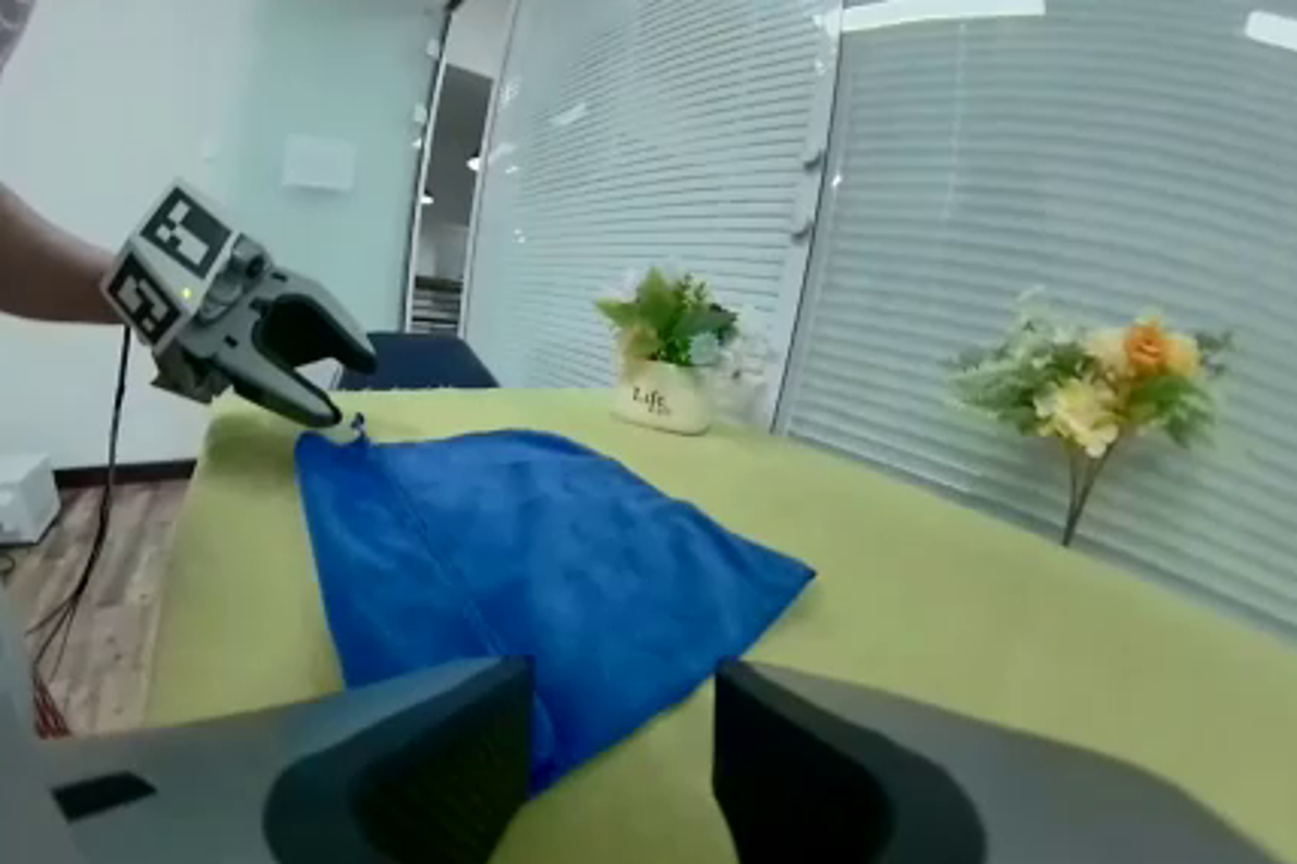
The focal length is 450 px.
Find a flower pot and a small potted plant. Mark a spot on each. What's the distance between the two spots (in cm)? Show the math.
Flower pot: pixel (659, 395), depth: about 52.2 cm
Small potted plant: pixel (674, 331), depth: about 50.0 cm
Difference across the image: about 7.2 cm
Depth difference = 52.2 - 50.0 = 2.2 cm
Straight-line distance = sqrt(difference across the image^2 + depth difference^2) = sqrt(7.2^2 + 2.2^2) = 7.5 cm
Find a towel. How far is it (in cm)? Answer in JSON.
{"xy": [498, 541], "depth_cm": 23.5}
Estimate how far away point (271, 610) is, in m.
0.156
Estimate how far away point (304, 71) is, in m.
1.418
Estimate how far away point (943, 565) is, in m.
0.283
